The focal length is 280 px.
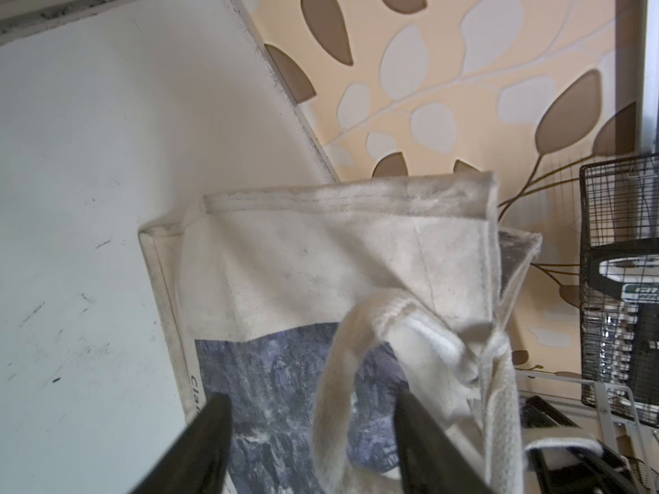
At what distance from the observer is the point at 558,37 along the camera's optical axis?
0.35 m

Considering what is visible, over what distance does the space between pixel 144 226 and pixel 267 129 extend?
0.23m

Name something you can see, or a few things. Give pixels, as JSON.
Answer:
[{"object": "knot", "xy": [477, 360]}]

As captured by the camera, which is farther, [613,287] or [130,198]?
[613,287]

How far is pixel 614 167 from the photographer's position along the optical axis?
38.5cm

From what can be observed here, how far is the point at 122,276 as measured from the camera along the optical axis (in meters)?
0.25

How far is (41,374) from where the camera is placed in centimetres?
20.2

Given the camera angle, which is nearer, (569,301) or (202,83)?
(202,83)

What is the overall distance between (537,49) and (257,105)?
363 mm

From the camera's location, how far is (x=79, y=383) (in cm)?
21.9

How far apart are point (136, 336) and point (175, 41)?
0.31m

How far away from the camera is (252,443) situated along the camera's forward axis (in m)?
0.22

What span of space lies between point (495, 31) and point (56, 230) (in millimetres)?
508

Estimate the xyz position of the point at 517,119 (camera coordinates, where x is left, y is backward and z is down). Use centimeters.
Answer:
(-26.1, -41.1, -16.6)

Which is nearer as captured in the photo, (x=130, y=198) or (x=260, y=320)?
(x=260, y=320)

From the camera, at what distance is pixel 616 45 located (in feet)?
1.09

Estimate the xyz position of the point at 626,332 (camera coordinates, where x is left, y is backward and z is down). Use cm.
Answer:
(-38.0, -38.4, 10.3)

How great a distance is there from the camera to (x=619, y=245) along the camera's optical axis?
316mm
